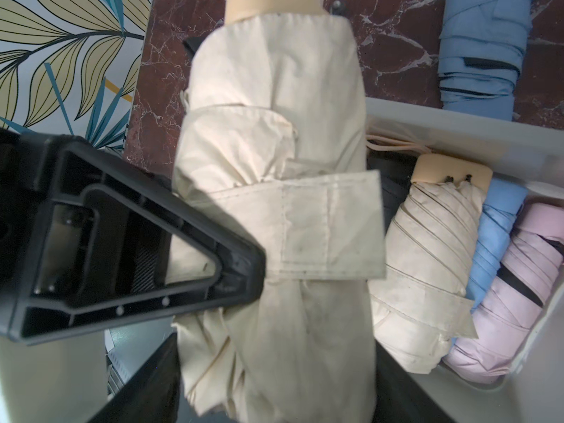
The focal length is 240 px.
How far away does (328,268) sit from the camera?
0.229ft

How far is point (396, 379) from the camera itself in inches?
2.84

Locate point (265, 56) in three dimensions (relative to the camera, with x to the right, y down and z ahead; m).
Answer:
(-0.006, -0.047, 0.076)

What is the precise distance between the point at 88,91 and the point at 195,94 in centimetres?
66.4

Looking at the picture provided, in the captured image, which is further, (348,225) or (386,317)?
(386,317)

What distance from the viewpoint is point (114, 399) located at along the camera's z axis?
6.1 centimetres

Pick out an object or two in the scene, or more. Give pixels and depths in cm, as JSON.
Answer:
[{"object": "folded beige umbrella", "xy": [283, 146], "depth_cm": 7.4}]

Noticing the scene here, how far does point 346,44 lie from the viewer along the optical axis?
0.084 meters

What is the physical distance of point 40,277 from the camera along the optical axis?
0.244 feet

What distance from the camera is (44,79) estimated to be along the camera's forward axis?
0.466m

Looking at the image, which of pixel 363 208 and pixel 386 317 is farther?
pixel 386 317

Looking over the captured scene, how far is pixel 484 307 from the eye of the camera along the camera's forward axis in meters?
0.218

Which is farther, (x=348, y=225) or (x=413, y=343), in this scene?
(x=413, y=343)

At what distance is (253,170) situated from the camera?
7.6cm

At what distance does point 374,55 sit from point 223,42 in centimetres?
29.1

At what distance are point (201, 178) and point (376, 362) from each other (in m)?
0.082

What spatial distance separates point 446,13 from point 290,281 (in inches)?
12.37

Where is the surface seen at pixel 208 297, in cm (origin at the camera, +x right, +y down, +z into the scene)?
(-2.4, 2.6, 7.6)
